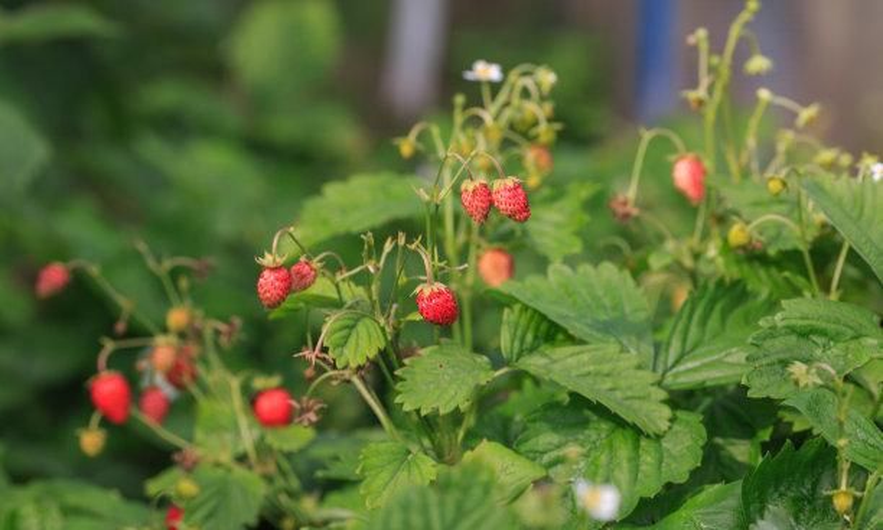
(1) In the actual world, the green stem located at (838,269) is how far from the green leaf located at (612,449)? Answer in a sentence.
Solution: The green stem located at (838,269) and the green leaf located at (612,449) sit about 8cm from each other.
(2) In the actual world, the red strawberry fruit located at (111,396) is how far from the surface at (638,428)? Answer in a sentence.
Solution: The red strawberry fruit located at (111,396) and the surface at (638,428) sit about 20cm from each other.
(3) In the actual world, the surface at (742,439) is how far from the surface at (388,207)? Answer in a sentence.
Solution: The surface at (742,439) and the surface at (388,207) sit about 13cm from each other.
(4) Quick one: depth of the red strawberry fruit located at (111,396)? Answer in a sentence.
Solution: The range from the camera to the red strawberry fruit located at (111,396) is 66cm.
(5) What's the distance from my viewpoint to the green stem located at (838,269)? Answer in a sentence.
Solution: The distance from the camera to the green stem located at (838,269) is 55cm.
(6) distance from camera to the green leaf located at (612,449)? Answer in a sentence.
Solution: Seen from the camera, the green leaf located at (612,449) lies at a depth of 53cm.
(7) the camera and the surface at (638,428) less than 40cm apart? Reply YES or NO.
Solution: NO
